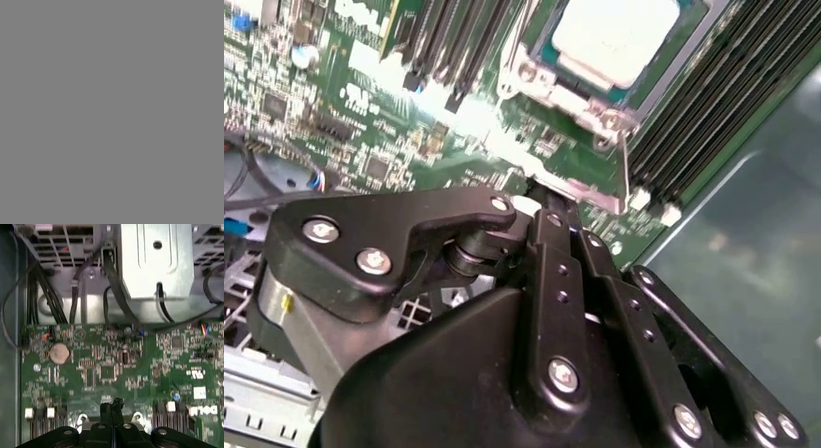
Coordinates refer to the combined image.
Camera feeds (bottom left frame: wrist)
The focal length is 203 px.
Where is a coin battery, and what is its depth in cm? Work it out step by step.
Pixel: (59, 352)
Edge pixels: (51, 346), (66, 360)
Size in the image = √((66 − 51)² + (360 − 346)²) = 21 px
Physical size ≈ 2.1 cm
Distance = focal length × physical size ÷ size in the image = 203 × 2.1 ÷ 21 = 20.3 cm
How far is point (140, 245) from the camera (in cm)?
13.5
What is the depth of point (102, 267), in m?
0.226
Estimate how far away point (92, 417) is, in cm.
20.6
